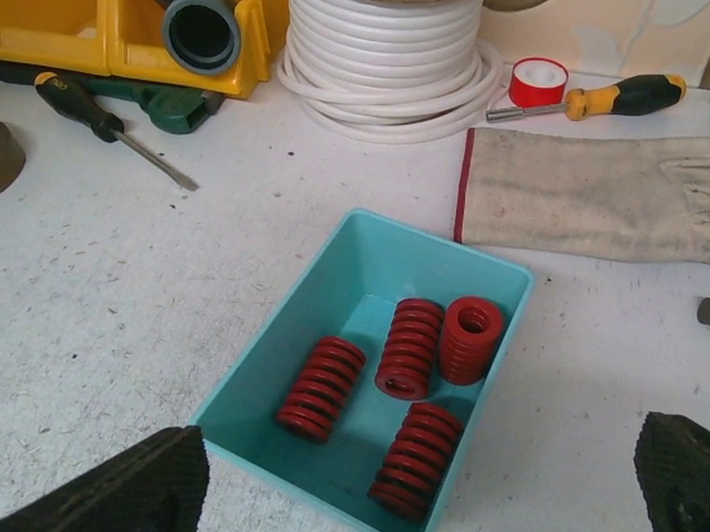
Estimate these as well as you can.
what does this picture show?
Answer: a speckled white work surface with a teal bin of red coil springs, surrounded by hand tools, a coil of white cable or tubing, a roll of tape, a fabric glove and some yellow and green plastic items, with dark gripper fingers at the bottom edges.
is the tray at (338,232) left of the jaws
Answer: yes
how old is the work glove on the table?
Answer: the photo can't tell me how old the glove is.
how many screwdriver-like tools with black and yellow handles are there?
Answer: two of them
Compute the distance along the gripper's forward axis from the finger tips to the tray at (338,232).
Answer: 17.8cm
